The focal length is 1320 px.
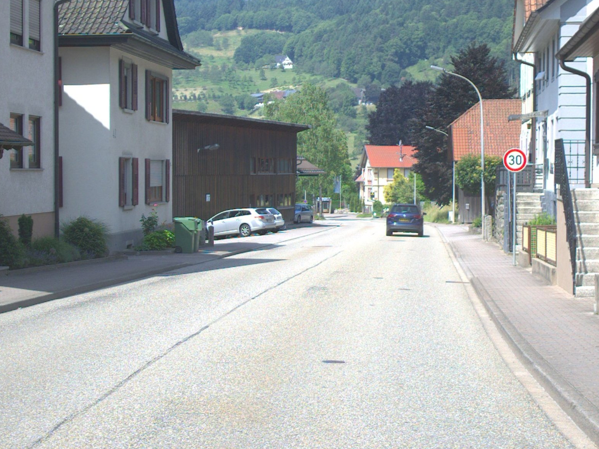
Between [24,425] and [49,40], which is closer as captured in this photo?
[24,425]

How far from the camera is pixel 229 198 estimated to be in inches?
3120

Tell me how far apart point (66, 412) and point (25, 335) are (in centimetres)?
608

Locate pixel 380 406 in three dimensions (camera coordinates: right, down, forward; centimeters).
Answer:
(63, 141, 1030)

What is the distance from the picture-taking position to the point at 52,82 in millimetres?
32014

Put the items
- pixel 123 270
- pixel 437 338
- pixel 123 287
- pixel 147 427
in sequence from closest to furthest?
pixel 147 427
pixel 437 338
pixel 123 287
pixel 123 270

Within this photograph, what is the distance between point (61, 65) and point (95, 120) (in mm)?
6459

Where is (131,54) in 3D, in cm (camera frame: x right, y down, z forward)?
(-513, -518, 4015)

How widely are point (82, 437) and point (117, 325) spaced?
8198 millimetres

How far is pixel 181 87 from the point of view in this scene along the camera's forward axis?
154 ft

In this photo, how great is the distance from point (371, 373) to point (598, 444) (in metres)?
3.68

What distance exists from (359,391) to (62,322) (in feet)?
24.5

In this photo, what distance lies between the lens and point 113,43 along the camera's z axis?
38.5 m

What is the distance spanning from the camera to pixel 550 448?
860cm

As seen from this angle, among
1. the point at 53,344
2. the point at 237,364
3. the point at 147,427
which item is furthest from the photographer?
the point at 53,344

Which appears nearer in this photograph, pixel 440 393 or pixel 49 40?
pixel 440 393

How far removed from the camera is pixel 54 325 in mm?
16903

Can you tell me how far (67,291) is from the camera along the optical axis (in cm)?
2215

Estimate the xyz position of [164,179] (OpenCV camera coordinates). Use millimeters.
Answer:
(-4626, -1521, 45082)

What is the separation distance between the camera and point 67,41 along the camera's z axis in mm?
33133

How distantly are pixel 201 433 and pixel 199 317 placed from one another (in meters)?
8.81

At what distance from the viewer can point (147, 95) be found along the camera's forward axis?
41826mm

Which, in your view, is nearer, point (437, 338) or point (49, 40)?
point (437, 338)
